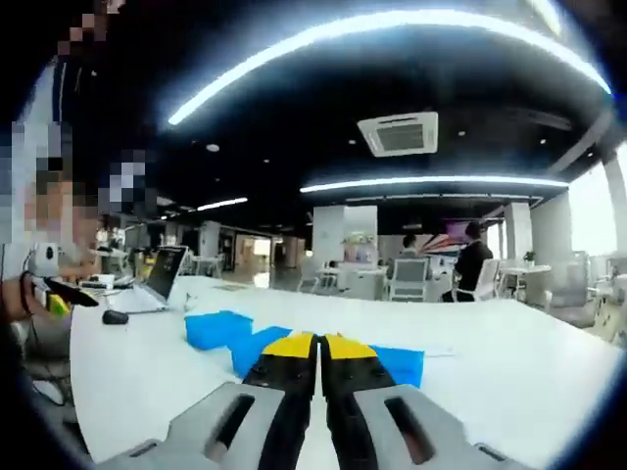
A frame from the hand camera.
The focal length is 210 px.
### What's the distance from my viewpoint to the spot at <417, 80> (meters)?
~1.32 meters.

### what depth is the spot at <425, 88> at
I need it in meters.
~1.39 meters.

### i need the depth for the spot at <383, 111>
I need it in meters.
~1.85 meters.

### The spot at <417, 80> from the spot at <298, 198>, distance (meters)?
~3.44 meters.

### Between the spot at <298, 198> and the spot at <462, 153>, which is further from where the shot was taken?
The spot at <298, 198>.

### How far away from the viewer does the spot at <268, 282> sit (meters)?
~4.08 meters.

